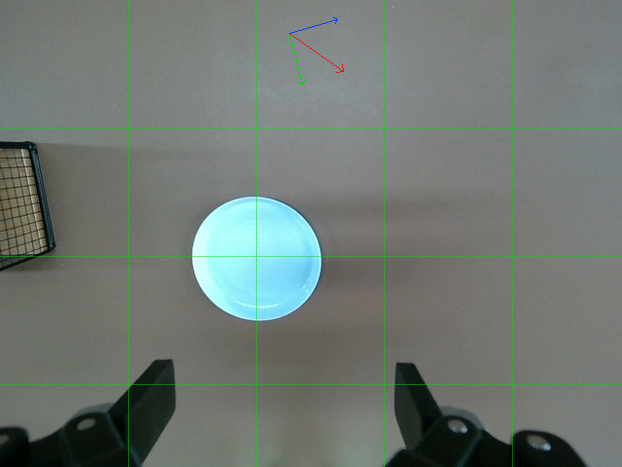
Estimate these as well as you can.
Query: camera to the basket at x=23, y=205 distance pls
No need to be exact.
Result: Roughly 20in.
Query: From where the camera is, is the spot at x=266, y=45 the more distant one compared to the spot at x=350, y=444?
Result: No.
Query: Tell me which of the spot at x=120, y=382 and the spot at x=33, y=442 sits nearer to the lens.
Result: The spot at x=33, y=442.
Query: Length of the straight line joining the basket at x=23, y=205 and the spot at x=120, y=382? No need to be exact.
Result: Roughly 12in.
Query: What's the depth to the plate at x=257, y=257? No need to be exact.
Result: Roughly 22in.
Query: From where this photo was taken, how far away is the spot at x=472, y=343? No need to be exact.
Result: Roughly 23in.
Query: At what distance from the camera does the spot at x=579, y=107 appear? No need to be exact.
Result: Roughly 19in.
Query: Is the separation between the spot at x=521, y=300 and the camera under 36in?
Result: Yes.
